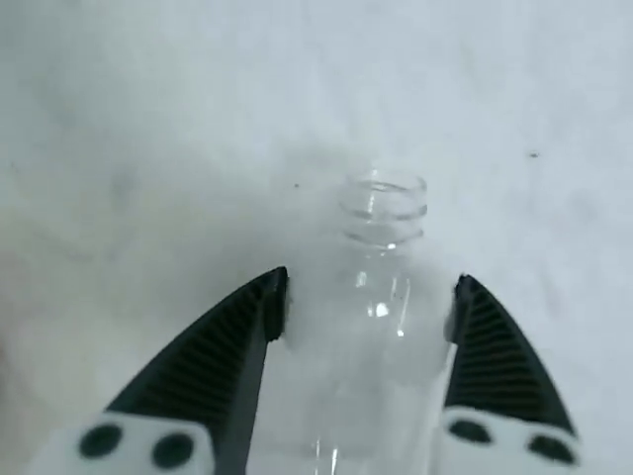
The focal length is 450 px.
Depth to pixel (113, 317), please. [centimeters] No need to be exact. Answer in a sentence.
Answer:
Pixel (113, 317) sits 15cm from the camera.
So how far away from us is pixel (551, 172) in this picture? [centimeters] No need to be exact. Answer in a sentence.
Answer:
The depth of pixel (551, 172) is 12cm.
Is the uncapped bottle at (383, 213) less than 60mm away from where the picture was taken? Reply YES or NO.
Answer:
NO
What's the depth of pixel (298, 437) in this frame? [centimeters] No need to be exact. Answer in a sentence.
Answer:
The z-distance from the camera to pixel (298, 437) is 17cm.
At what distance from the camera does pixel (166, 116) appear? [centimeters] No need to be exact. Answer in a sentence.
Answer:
The distance between the lens and pixel (166, 116) is 13cm.
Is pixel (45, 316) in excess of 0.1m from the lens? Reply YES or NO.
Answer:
YES
